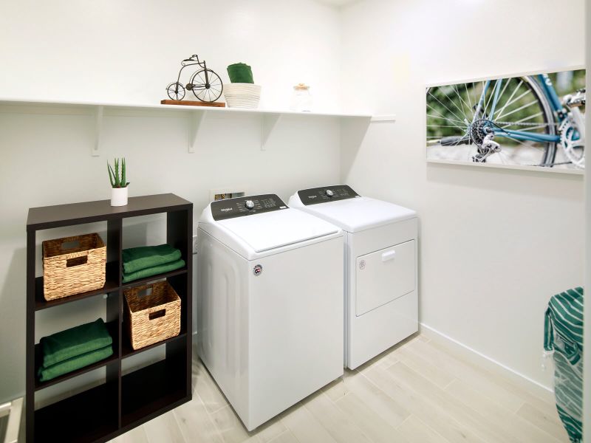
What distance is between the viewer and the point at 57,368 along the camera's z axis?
147 centimetres

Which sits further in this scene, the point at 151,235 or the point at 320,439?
the point at 151,235

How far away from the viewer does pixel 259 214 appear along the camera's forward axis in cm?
205

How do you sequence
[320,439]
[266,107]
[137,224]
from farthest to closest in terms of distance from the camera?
1. [266,107]
2. [137,224]
3. [320,439]

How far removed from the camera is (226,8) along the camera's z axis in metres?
2.15

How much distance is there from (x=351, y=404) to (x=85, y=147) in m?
1.93

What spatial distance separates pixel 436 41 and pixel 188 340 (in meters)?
2.25

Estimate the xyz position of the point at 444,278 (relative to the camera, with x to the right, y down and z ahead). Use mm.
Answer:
(972, 374, 2262)

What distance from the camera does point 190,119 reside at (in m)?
2.09

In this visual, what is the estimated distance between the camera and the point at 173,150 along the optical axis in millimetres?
2059

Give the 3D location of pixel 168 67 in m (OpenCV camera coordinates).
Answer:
(-0.73, -0.88, 1.98)

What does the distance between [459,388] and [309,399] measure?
0.84 meters

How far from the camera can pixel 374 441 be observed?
63.1 inches

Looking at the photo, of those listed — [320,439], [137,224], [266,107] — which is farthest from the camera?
[266,107]

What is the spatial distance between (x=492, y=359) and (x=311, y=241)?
1.35 meters

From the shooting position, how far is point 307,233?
1.76 m

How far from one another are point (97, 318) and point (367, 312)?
5.01 feet

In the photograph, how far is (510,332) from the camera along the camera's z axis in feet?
6.44

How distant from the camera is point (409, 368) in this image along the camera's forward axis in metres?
2.10

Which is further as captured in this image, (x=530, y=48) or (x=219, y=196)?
(x=219, y=196)

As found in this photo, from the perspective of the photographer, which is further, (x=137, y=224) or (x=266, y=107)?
(x=266, y=107)

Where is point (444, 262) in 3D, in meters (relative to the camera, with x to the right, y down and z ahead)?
(0.97, 0.27, 2.25)

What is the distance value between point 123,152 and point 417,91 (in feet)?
6.03
